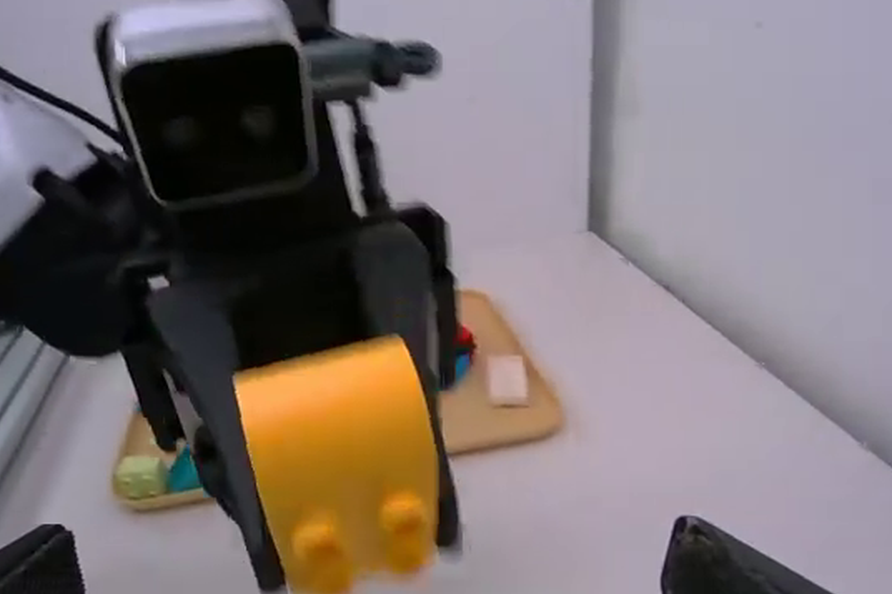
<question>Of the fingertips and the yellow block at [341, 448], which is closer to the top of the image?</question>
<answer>The yellow block at [341, 448] is nearer the top of the image than the fingertips.</answer>
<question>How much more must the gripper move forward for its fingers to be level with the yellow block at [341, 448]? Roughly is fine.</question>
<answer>~1 inch.</answer>
